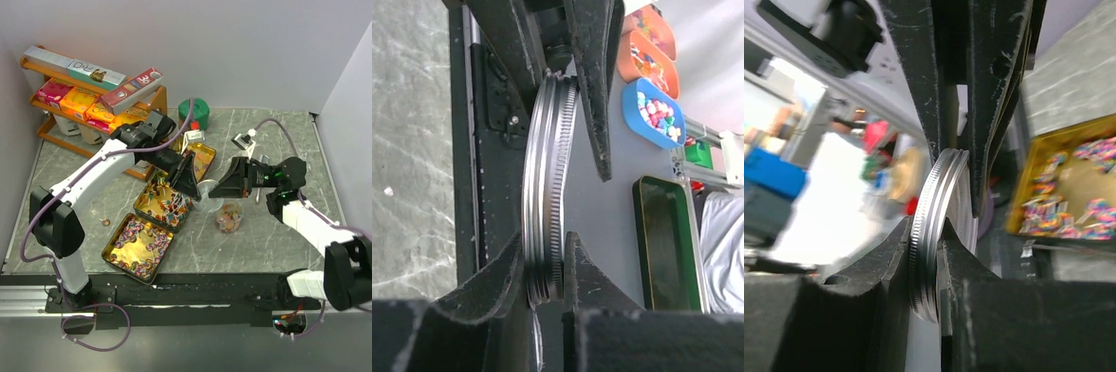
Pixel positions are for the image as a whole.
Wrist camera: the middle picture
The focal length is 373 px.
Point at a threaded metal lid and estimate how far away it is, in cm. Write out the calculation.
Pixel: (542, 202)
Endpoints: (523, 187), (564, 190)
Size in pixels = sqrt((564 - 523)^2 + (190 - 187)^2) = 41 px
Actual size: about 1.2 cm
Distance = focal length * actual size / size in pixels = 373 * 1.2 / 41 = 10.9 cm
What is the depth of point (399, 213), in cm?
37.4
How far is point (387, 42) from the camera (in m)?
0.400
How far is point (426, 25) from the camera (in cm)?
44.0
